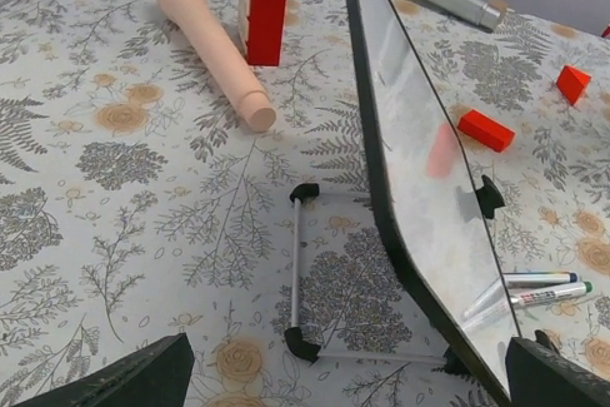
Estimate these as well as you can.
(1) If the small orange-red block at (x=476, y=125) and the pink tube at (x=249, y=94) were both pushed rightward across the camera's view, which of the pink tube at (x=249, y=94) or the small orange-red block at (x=476, y=125) would be in the lead?
Options: the small orange-red block | the pink tube
Solution: the small orange-red block
(2) Someone behind the camera is looking at the pink tube at (x=249, y=94). Which way should they turn their head to see the small orange-red block at (x=476, y=125), left or right?
Options: right | left
Solution: right
